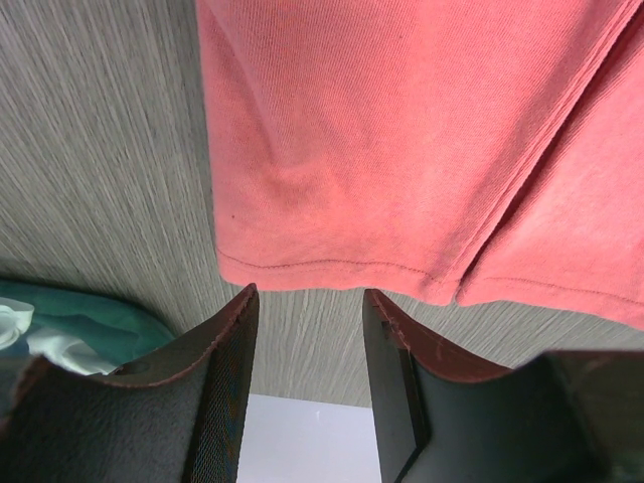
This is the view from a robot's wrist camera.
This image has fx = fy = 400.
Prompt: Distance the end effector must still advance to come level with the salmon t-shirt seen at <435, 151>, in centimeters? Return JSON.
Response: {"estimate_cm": 3.8}

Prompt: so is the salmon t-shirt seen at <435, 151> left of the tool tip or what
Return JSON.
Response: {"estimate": false}

